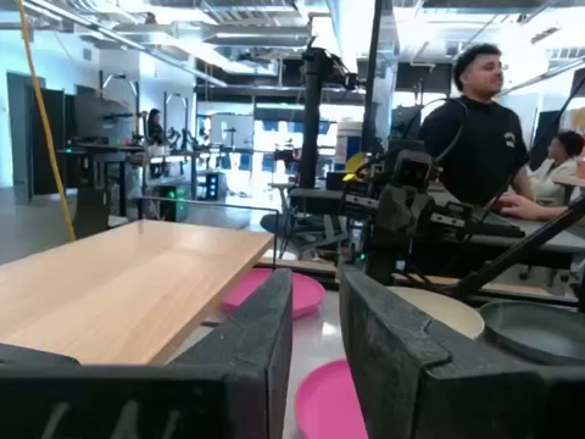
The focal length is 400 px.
Ranking the spot at (366, 151) and the spot at (14, 84) by depth, the farther comes out as the spot at (14, 84).
Ranking the spot at (283, 104) and the spot at (386, 257) by depth, the farther comes out as the spot at (283, 104).
Ranking the spot at (224, 122) and the spot at (95, 326) by depth, the farther comes out as the spot at (224, 122).
Taking depth into account, the spot at (14, 84) and the spot at (283, 104) are 353 cm apart.
The z-distance from the camera to the spot at (229, 129) is 464 cm.
The direct distance between the spot at (229, 129) and the spot at (95, 326) works out to 456 cm.
